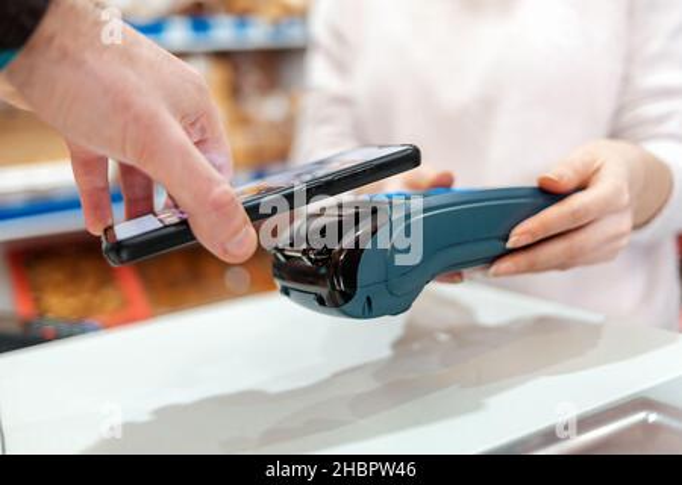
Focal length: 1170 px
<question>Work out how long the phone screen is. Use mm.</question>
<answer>My estimate is 138 mm.</answer>
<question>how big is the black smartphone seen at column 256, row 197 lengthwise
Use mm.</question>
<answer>I'd guess 142 mm.</answer>
